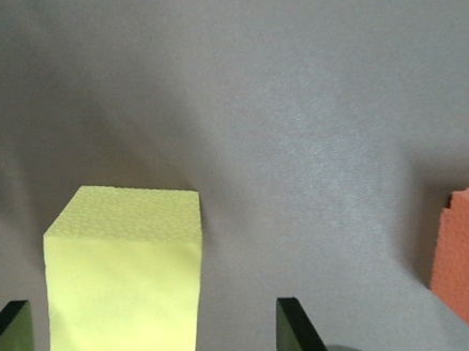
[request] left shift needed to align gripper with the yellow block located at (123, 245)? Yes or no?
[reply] yes
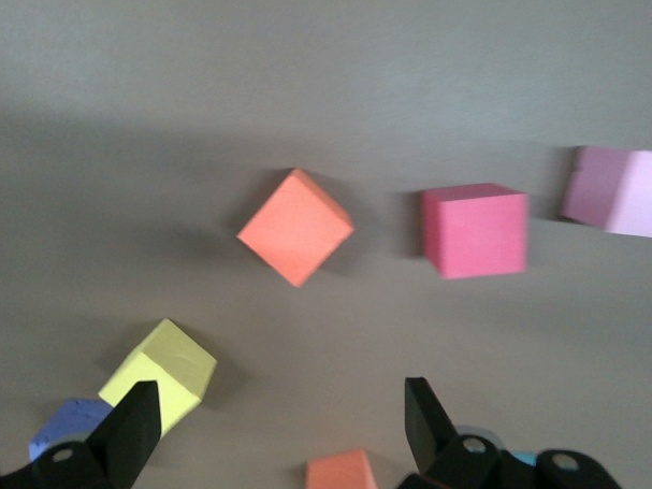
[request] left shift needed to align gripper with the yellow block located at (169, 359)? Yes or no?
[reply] yes
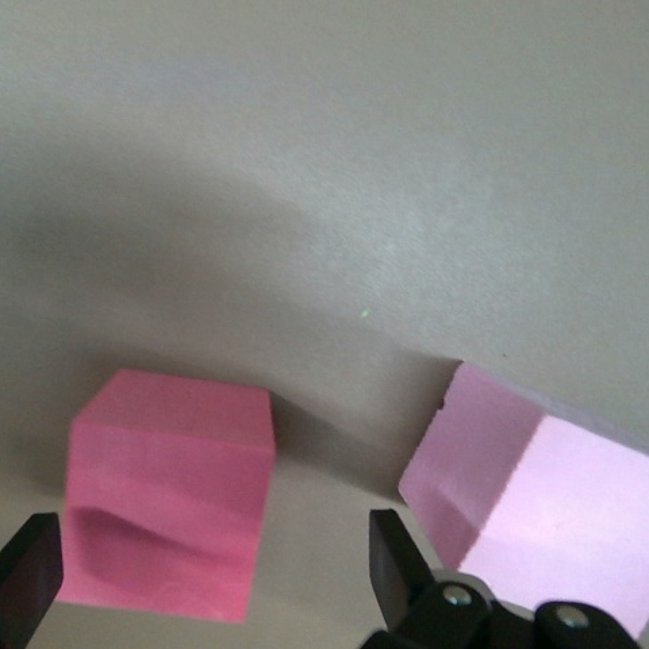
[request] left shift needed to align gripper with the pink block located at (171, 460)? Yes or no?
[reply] yes
